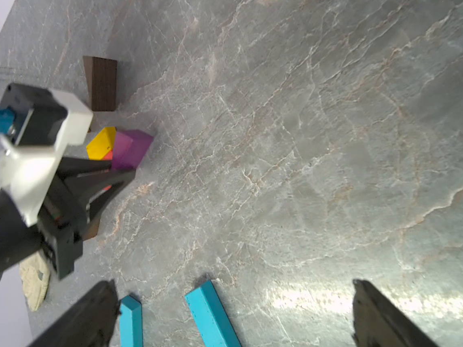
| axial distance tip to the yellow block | 0.244 m |
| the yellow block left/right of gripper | left |
